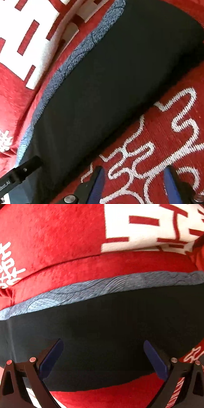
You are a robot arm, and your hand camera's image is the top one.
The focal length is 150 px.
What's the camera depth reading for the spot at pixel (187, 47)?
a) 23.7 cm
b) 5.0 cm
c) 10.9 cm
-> c)
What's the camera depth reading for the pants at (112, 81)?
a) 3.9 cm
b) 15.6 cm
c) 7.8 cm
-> b)
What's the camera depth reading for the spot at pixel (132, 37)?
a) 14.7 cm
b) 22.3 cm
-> a)
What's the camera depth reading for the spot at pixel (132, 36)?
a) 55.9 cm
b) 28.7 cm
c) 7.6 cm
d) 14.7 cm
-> d)
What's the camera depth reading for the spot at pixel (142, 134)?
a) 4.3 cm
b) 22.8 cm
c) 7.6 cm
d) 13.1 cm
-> d)
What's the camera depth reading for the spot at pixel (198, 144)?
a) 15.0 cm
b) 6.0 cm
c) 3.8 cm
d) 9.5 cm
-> d)
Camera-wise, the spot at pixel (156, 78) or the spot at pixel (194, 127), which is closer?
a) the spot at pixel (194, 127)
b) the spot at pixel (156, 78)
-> a)
